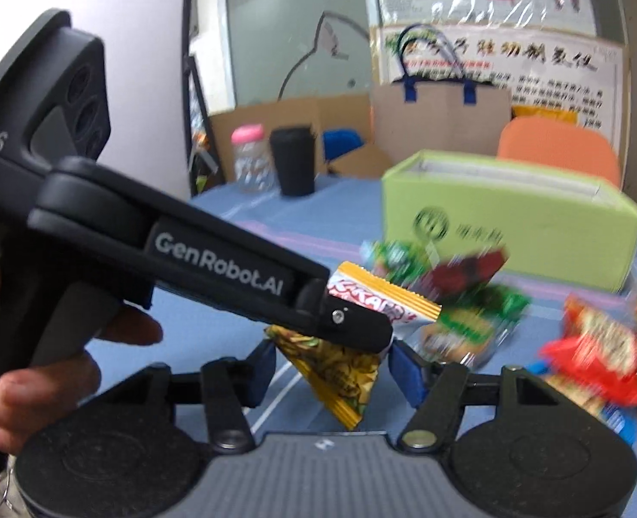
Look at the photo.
The distance between the lens and point (325, 75) is 48.4 in.
In this image, the depth of point (324, 376) is roughly 5.0 in.
When point (451, 507) and point (360, 62) are compared by distance to the camera, the closer is point (451, 507).
Point (342, 258) sits 13.7 in from the camera.
Point (314, 49) and point (420, 222) differ in depth, and the closer of them is point (420, 222).
